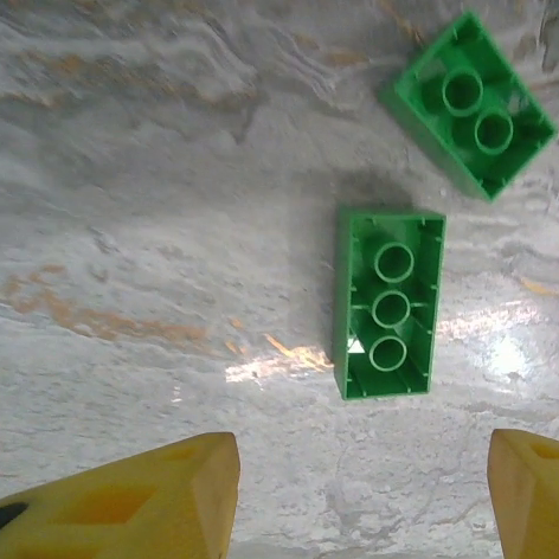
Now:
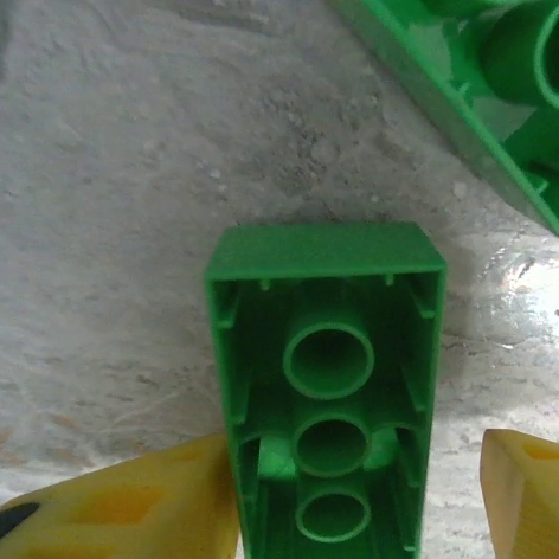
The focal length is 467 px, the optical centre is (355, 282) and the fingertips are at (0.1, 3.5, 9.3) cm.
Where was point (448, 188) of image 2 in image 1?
[438, 192]
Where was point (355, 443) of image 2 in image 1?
[402, 312]
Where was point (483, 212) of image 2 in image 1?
[454, 203]
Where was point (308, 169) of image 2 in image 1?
[374, 182]
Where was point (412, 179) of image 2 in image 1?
[421, 187]
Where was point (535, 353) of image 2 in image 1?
[485, 281]
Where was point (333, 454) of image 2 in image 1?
[392, 318]
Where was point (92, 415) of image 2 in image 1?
[252, 319]
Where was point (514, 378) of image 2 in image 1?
[475, 296]
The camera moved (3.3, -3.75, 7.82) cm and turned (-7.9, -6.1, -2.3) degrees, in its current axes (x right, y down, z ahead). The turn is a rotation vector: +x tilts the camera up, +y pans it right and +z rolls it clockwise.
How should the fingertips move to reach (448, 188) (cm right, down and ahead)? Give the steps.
Match in image 1: (438, 192)
Lens distortion: small
Corrected for the turn = (438, 192) rotated by (7.9, 6.1, 2.3) degrees = (500, 124)
Disparity in y = 124 − 188 = -64 px
Pixels from centre = 124 − 282 = -158 px
Depth = (focal length × move down − pixels from centre × move ahead) / disparity = (467 × (-3.75) − (-158) × 7.82) / (-64) = (-1751.25 − (-1235.56)) / (-64) = -515.69 / (-64) = 8.1 cm
Right of the camera = (x − centre x) × depth / focal length = (448 − 355) × 8.1 / 467 = 1.6 cm
Down from the camera = (y − centre y) × depth / focal length = (188 − 282) × 8.1 / 467 = -1.6 cm
Offset = (right, down, depth) − fingertips = (1.6, -1.6, 8.1) − (0.1, 3.5, 9.3) = (1.5, -5.1, -1.2) cm
Between the fingers? no
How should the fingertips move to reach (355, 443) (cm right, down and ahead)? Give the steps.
Match in image 1: (402, 312)
Lens distortion: small
Corrected for the turn = (402, 312) rotated by (7.9, 6.1, 2.3) degrees = (453, 250)
Disparity in y = 250 − 443 = -193 px
Pixels from centre = 250 − 282 = -32 px
Depth = (focal length × move down − pixels from centre × move ahead) / disparity = (467 × (-3.75) − (-32) × 7.82) / (-193) = (-1751.25 − (-250.24)) / (-193) = -1501.01 / (-193) = 7.8 cm
Right of the camera = (x − centre x) × depth / focal length = (355 − 355) × 7.8 / 467 = 0.0 cm
Down from the camera = (y − centre y) × depth / focal length = (443 − 282) × 7.8 / 467 = 2.7 cm
Offset = (right, down, depth) − fingertips = (0.0, 2.7, 7.8) − (0.1, 3.5, 9.3) = (-0.1, -0.8, -1.5) cm
Between the fingers? maybe
